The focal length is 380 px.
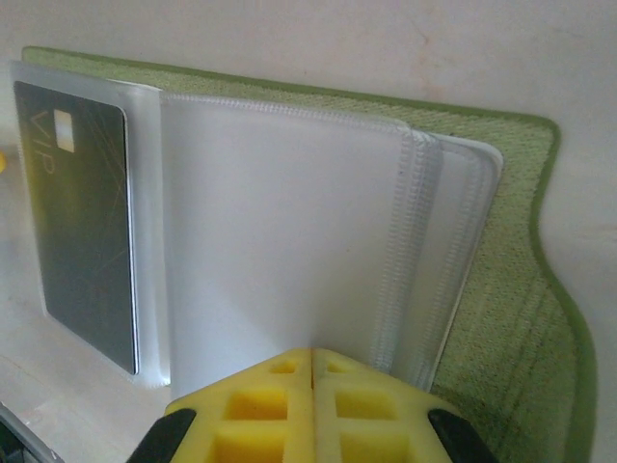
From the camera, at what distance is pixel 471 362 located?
0.258ft

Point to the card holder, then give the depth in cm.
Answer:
[501,289], 7.2 cm

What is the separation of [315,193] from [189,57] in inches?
1.96

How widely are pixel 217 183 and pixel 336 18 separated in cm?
4.5

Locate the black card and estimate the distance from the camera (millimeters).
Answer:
(83,221), 117 millimeters

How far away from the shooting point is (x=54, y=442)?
229 mm

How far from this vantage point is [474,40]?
64mm

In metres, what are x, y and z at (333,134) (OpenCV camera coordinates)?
(0.005, -0.019, 0.076)

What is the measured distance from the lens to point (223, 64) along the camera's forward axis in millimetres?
90

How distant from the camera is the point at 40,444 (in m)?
0.24

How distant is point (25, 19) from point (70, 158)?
0.06 m

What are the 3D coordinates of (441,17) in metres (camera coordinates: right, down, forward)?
(0.023, -0.037, 0.065)

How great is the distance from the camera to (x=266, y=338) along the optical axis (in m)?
0.10

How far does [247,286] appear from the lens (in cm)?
9.9

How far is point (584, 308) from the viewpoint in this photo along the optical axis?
66 millimetres

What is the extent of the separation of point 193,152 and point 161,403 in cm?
10.9

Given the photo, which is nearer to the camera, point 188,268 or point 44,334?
point 188,268

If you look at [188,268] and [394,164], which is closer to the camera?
[394,164]
